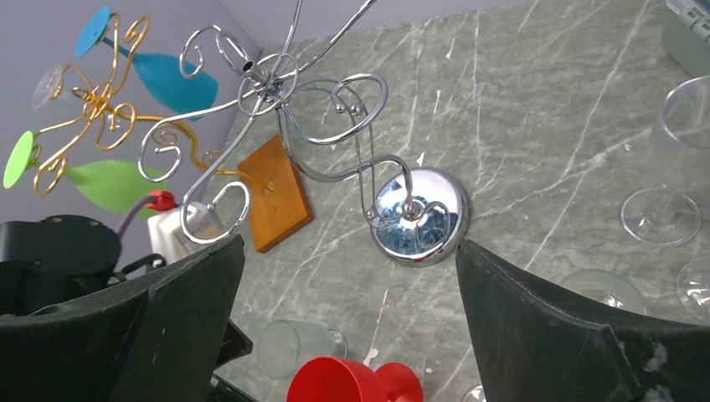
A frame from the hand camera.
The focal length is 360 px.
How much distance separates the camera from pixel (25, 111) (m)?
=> 0.573 meters
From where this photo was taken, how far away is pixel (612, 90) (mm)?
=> 460 millimeters
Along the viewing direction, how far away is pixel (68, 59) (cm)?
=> 61.1 centimeters
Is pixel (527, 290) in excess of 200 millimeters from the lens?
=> no
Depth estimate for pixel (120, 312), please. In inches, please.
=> 2.9 inches
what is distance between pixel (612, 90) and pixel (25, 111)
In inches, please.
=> 34.0 inches
